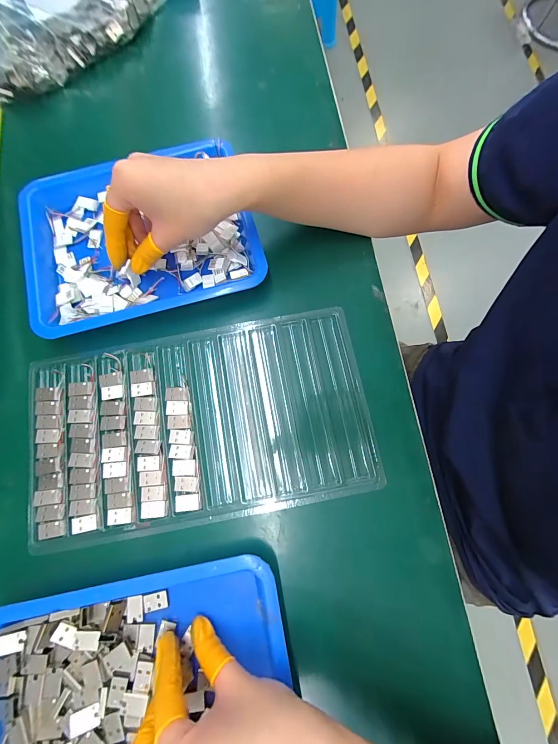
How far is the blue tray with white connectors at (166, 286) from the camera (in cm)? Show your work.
Opposite edges: (25, 274), (253, 217)
Physical size ≈ 22.9 cm
Size in the image = sqrt((253 - 25)^2 + (274 - 217)^2) = 235 px
Focal length ≈ 310 px
Distance = focal length * physical size / size in the image = 310 * 22.9 / 235 = 30.2 cm
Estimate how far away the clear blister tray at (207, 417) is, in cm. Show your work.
Opposite edges: (31, 462), (365, 397)
Physical size ≈ 29.7 cm
Size in the image = sqrt((365 - 31)^2 + (462 - 397)^2) = 340 px
Distance = focal length * physical size / size in the image = 310 * 29.7 / 340 = 27.1 cm
